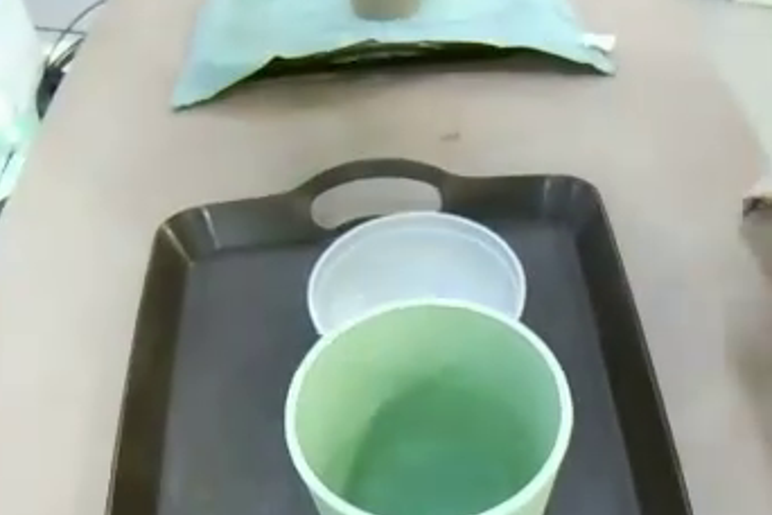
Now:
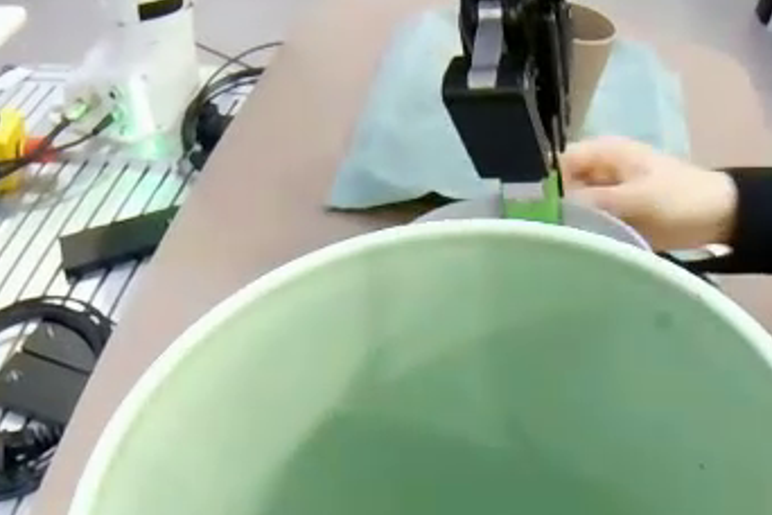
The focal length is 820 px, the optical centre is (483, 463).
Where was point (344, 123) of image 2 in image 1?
[182, 33]
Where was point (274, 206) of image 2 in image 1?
[120, 125]
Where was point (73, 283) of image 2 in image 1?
out of view
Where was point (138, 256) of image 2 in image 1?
hidden
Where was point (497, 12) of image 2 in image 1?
out of view
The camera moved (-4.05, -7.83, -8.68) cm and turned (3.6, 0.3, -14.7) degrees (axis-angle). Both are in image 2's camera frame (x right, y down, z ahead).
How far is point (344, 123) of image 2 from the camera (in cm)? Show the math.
In image 1: (182, 33)
Lens distortion: too large to triangulate
Depth by eye ~ 78.6 cm
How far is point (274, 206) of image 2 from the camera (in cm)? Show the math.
In image 1: (120, 125)
Lens distortion: too large to triangulate
Depth by eye ~ 69.8 cm
